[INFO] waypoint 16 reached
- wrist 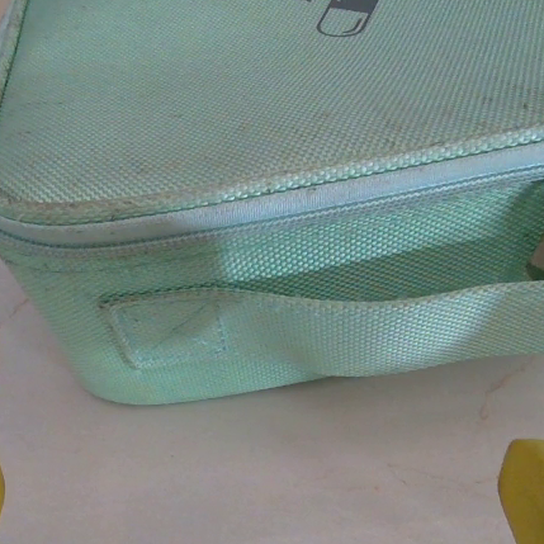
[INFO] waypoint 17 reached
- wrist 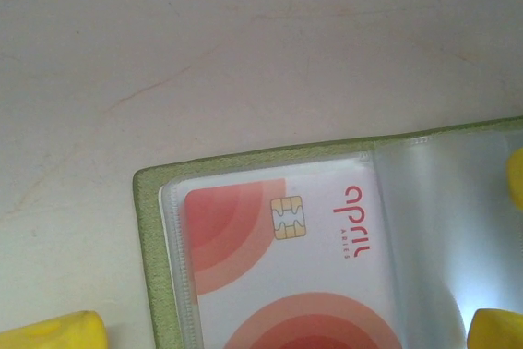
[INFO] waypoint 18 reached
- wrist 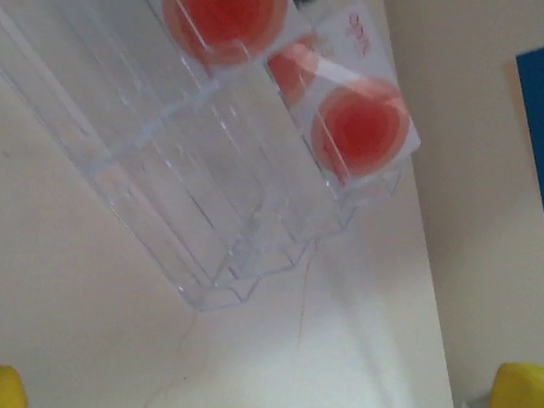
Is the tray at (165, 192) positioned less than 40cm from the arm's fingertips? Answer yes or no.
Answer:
yes
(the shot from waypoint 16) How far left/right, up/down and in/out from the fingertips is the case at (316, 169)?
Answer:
right by 1.5cm, then up by 4.7cm, then forward by 4.0cm
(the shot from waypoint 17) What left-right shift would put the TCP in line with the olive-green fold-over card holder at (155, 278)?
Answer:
left by 3.7cm
